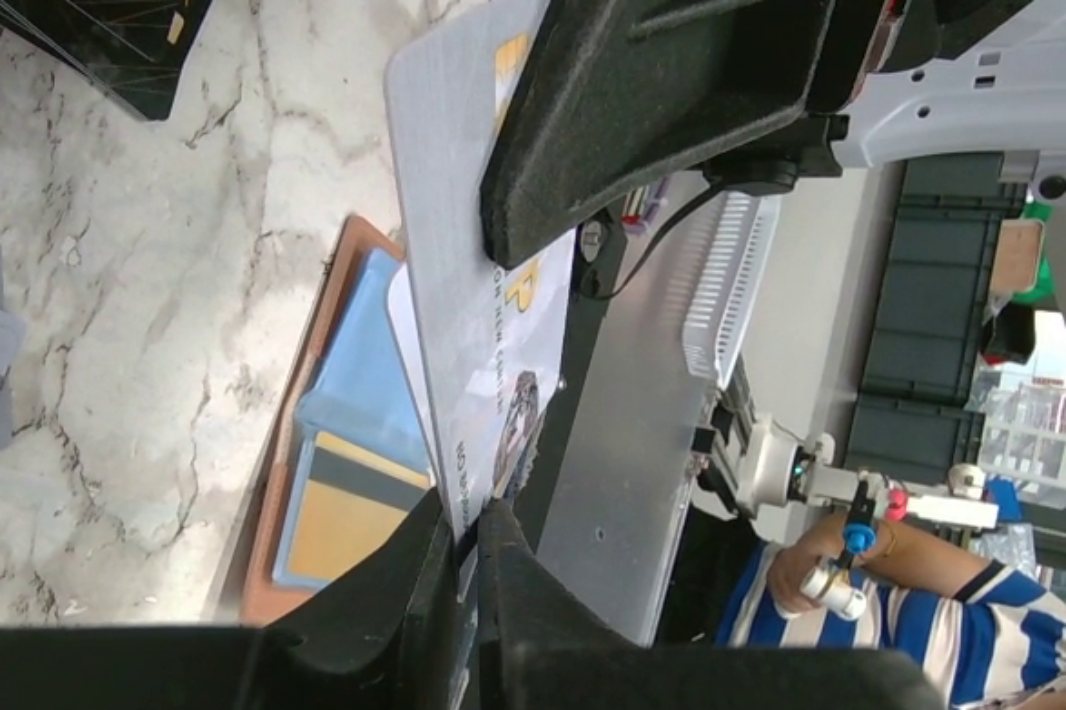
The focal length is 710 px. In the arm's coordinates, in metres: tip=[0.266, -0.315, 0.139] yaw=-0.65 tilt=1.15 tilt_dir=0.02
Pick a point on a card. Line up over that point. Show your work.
Card: pixel (491, 322)
Where the gripper would land: (113, 436)
Offset right in the picture ≈ -0.019 m, ignoring height (the point only appears right of the landing spot because of the viewpoint)
Offset up in the picture ≈ 0.043 m
Picture right, in the arm's axes = (cos(yaw), sin(yaw)) = (cos(-0.65), sin(-0.65)) = (0.796, -0.605)
Picture up, in the arm's axes = (-sin(yaw), cos(yaw)) = (0.605, 0.796)
Move = offset right × picture right + offset up × picture up = -0.019 × (0.796, -0.605) + 0.043 × (0.605, 0.796) = (0.011, 0.046) m
New position = tip + move = (0.266, -0.315) + (0.011, 0.046) = (0.277, -0.269) m
Distance to move = √(0.011² + 0.046²) = 0.047 m
Lined up to begin with (within 0.02 m)? 0.047 ≥ 0.02, so no
